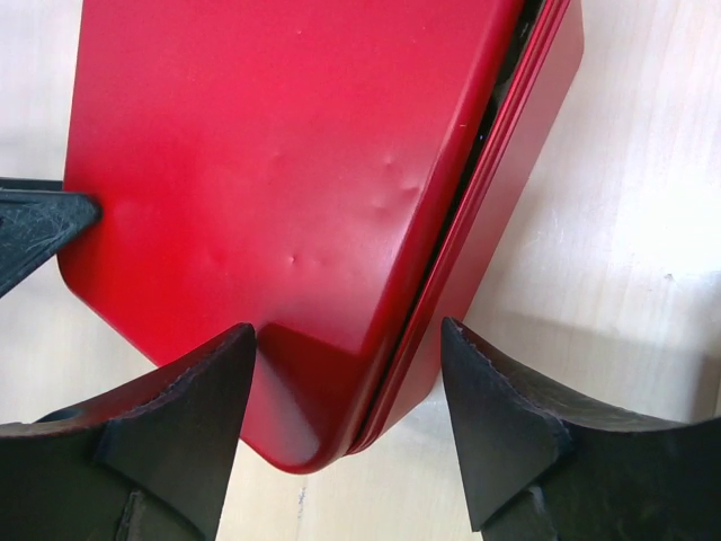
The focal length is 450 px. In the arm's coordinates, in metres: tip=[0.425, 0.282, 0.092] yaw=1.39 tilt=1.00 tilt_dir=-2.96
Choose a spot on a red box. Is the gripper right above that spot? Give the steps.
Red box: pixel (274, 151)
Where the gripper would land: (347, 330)
Gap right in the image: about -0.019 m
Gap up in the image: about 0.060 m
Image right, in the arm's axes = (cos(yaw), sin(yaw)) = (cos(1.39), sin(1.39)) = (0.180, 0.984)
Image up, in the arm's axes = (-sin(yaw), cos(yaw)) = (-0.984, 0.180)
Move = gap right * image right + gap up * image up = -0.019 * (0.180, 0.984) + 0.060 * (-0.984, 0.180) = (-0.062, -0.008) m
Goal = tip + move = (0.425, 0.282) + (-0.062, -0.008) = (0.363, 0.274) m
Length of the move = sqrt((-0.062)^2 + (-0.008)^2) = 0.063 m
Lined up (within 0.02 m)? 0.063 >= 0.02, so no
